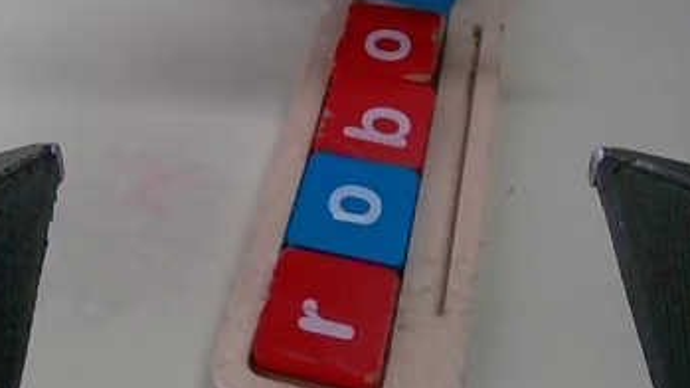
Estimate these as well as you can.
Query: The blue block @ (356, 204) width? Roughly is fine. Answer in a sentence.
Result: From the image, the width of the blue block @ (356, 204) is estimated at 30 millimetres.
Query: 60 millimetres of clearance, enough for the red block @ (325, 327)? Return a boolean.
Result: True
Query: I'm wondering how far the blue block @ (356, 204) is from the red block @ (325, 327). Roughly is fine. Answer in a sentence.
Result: The distance from the red block @ (325, 327) to the blue block @ (356, 204) is 36 millimetres.
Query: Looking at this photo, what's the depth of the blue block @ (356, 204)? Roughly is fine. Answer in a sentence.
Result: The depth of the blue block @ (356, 204) is 207 millimetres.
